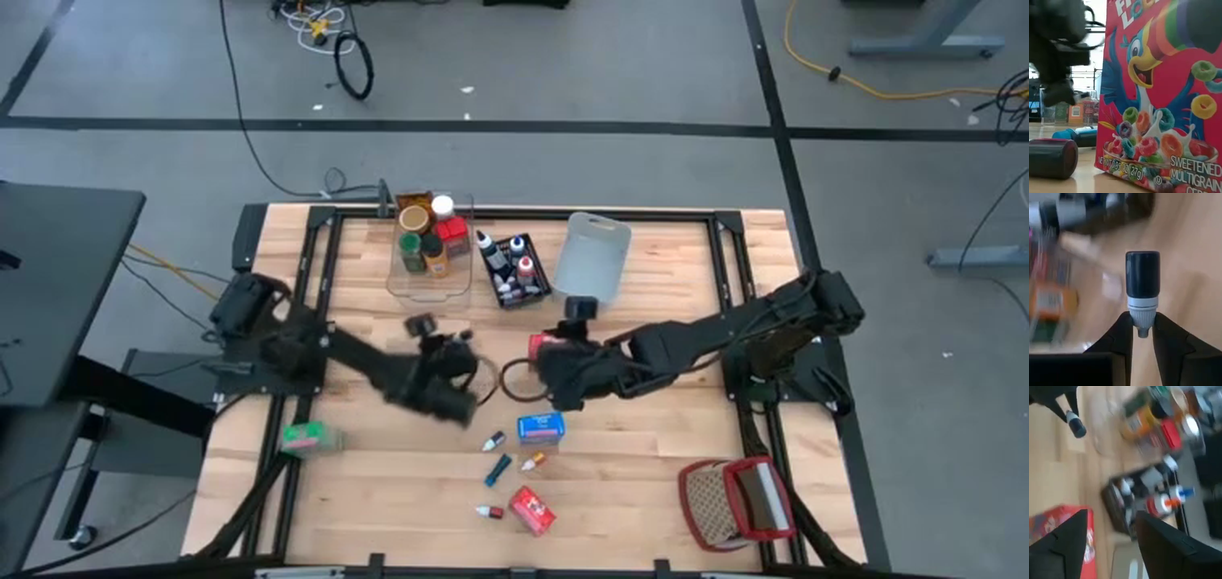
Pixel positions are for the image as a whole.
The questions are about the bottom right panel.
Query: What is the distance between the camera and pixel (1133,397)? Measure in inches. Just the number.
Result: 16.8
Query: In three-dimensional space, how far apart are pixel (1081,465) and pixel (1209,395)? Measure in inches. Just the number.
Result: 130.4
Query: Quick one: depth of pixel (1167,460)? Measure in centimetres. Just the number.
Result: 38.3
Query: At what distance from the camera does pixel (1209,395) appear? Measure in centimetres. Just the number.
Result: 307.0
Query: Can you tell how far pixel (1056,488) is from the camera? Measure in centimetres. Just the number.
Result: 29.7
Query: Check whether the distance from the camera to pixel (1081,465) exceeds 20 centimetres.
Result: yes
